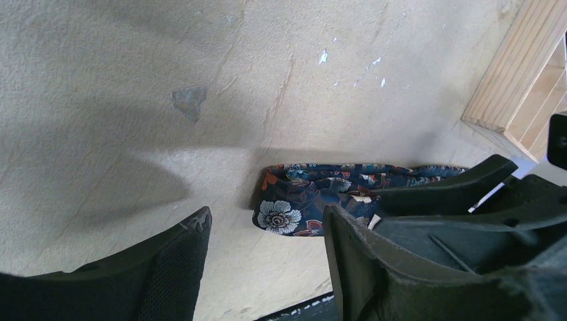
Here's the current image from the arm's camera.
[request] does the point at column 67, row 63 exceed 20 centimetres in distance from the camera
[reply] no
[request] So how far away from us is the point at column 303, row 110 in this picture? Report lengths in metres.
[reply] 0.180
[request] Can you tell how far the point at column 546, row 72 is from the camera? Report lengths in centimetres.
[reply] 37.7
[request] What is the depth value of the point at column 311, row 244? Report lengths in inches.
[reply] 10.3
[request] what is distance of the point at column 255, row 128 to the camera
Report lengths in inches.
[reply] 6.4
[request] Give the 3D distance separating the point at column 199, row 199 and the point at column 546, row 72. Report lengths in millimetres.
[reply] 470
